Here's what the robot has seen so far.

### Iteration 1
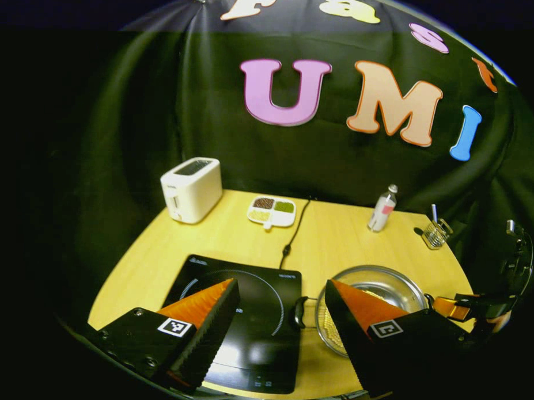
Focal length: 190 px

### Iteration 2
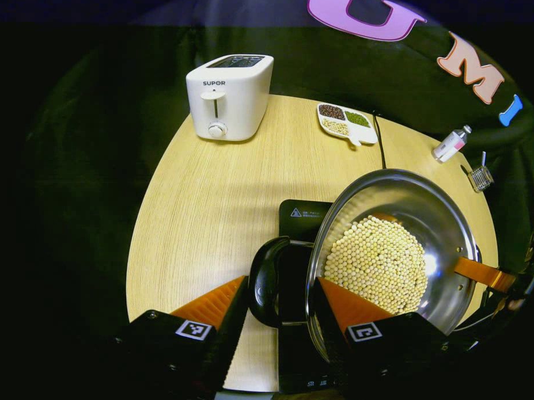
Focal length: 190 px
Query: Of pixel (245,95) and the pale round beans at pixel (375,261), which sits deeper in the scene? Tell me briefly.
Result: That's pixel (245,95).
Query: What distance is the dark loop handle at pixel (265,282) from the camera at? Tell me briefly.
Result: The camera is 4.6 in from the dark loop handle at pixel (265,282).
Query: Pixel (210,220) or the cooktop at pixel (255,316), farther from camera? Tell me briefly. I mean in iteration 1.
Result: Pixel (210,220) is deeper.
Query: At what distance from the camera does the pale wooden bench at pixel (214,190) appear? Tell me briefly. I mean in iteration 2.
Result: Roughly 10.8 in from the viewpoint.
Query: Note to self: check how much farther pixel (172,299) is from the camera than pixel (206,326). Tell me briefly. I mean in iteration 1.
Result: 8.4 in more distance.
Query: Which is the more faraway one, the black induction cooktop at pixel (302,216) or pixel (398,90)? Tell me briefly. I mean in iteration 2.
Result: Pixel (398,90) is the more distant one.
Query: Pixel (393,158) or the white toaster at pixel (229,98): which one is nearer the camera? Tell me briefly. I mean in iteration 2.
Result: The white toaster at pixel (229,98) is the nearer one.
